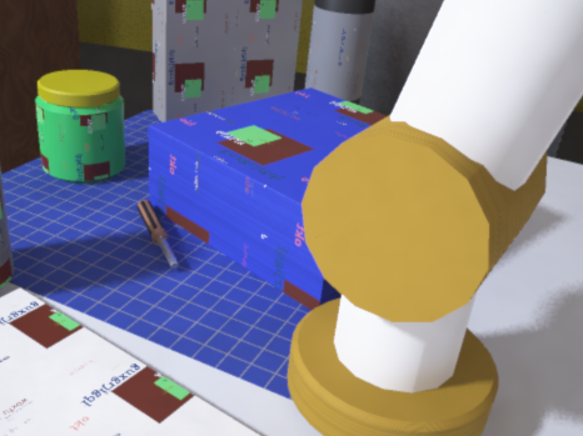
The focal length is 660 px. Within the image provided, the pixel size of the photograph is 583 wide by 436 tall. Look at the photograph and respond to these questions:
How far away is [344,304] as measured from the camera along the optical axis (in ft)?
1.35

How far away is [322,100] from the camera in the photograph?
72.1 centimetres

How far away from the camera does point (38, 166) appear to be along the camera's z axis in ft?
2.32

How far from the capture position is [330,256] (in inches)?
14.39

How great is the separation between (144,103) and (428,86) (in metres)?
2.51

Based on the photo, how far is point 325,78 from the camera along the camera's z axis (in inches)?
33.89

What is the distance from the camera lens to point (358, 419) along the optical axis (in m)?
0.38

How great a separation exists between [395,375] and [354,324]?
0.128 ft

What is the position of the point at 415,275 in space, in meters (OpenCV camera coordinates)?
(0.064, 0.029, 0.341)

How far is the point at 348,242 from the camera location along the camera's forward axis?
0.36 meters

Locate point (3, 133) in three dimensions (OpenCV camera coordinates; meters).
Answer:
(-0.473, -0.140, 1.082)

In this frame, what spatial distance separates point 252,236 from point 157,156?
134 mm

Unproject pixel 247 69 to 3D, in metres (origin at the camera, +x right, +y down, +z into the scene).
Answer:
(-0.057, -0.190, 0.856)

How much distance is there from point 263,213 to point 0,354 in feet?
0.72

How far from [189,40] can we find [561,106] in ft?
1.88

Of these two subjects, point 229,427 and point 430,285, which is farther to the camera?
point 229,427

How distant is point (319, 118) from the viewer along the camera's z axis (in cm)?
67.1

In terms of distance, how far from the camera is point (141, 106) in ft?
8.76

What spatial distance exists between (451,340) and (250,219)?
0.695ft
